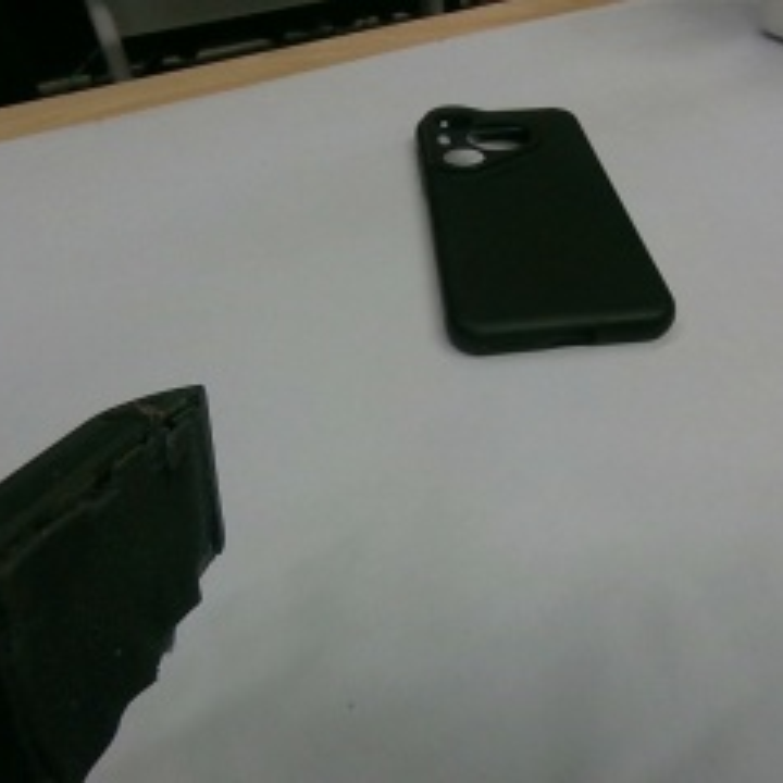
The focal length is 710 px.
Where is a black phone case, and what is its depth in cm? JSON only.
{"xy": [552, 285], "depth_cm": 24.4}
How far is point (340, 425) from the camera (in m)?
0.211
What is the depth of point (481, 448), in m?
0.206
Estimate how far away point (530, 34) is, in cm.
44.5
